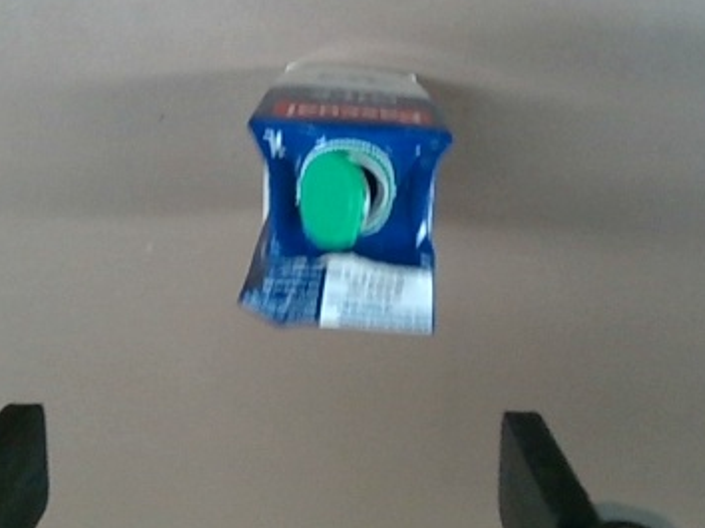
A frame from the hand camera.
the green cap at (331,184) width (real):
2 cm
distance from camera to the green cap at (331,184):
25 cm
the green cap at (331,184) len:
3 cm
